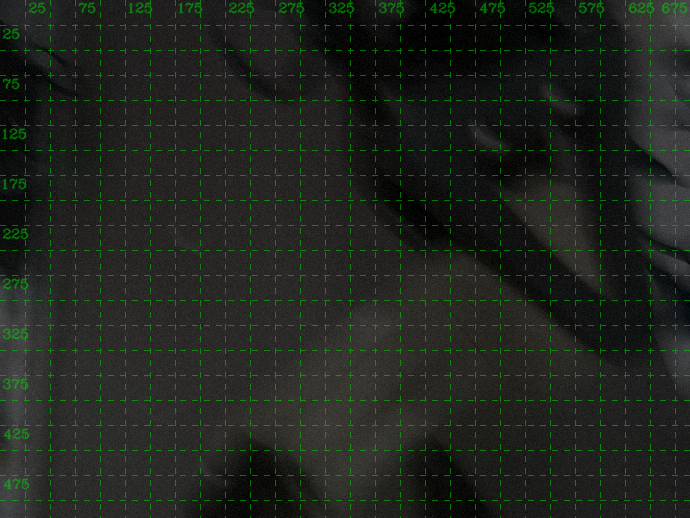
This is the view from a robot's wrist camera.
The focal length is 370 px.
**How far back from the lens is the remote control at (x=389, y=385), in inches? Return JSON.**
{"result_in": 3.9}

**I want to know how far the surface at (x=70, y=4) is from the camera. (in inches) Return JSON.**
{"result_in": 15.2}

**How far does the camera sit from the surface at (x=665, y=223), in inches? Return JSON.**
{"result_in": 21.0}

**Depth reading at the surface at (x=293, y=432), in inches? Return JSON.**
{"result_in": 3.9}

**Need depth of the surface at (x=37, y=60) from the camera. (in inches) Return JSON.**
{"result_in": 13.9}

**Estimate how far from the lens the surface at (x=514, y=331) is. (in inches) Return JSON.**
{"result_in": 4.0}

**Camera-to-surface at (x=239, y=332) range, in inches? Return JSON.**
{"result_in": 13.4}

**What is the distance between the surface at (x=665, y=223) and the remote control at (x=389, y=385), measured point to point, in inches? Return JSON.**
{"result_in": 24.8}

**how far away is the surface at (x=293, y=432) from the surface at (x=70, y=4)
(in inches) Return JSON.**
{"result_in": 19.7}

